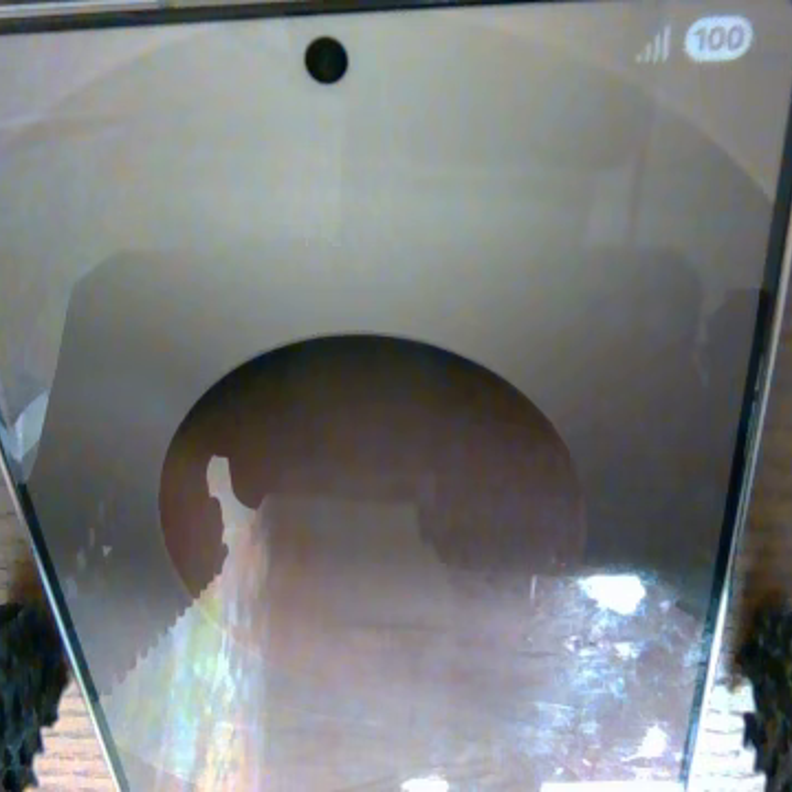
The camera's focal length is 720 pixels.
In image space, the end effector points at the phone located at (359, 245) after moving up.
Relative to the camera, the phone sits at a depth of 0.07 m.
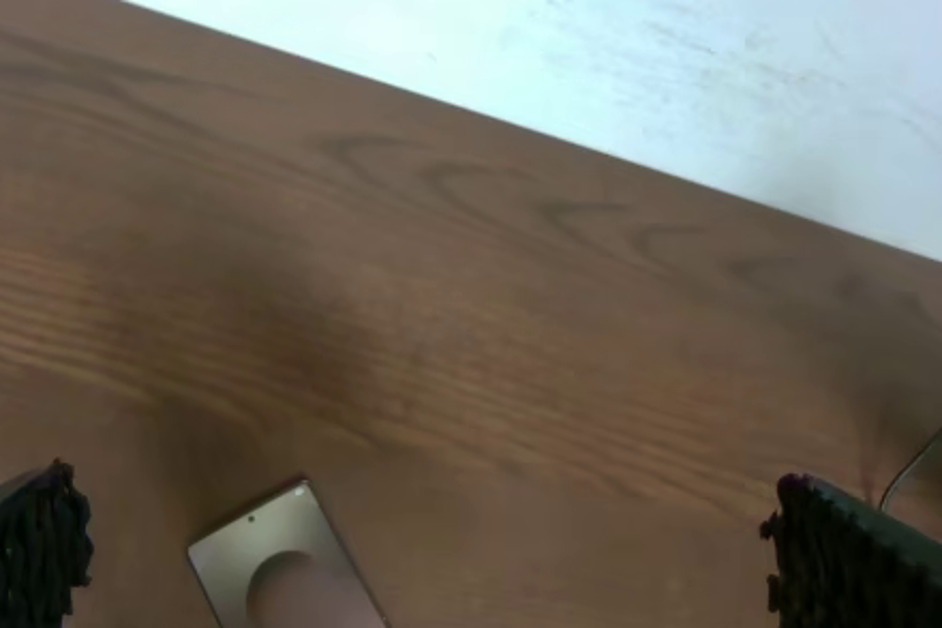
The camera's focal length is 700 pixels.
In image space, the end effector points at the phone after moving down.
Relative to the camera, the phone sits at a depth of 0.38 m.
